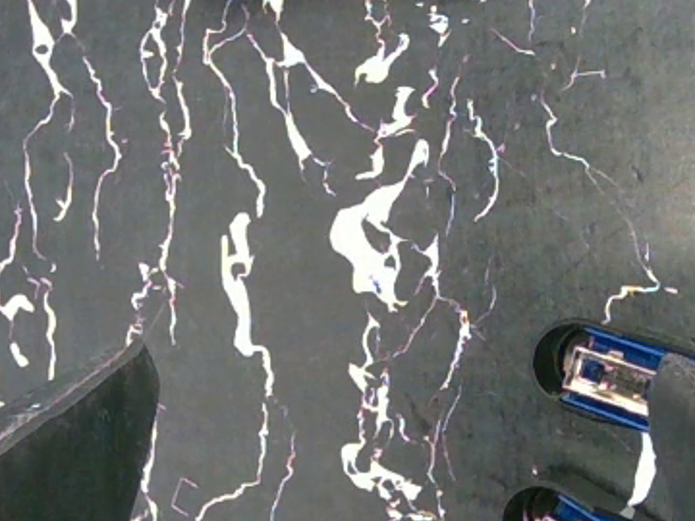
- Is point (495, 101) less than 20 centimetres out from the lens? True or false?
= False
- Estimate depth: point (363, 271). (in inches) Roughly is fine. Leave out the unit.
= 12
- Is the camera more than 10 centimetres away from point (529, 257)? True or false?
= True
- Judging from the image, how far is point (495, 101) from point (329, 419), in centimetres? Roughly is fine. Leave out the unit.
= 12
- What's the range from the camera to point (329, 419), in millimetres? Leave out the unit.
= 298
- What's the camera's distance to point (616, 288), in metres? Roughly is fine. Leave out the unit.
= 0.26
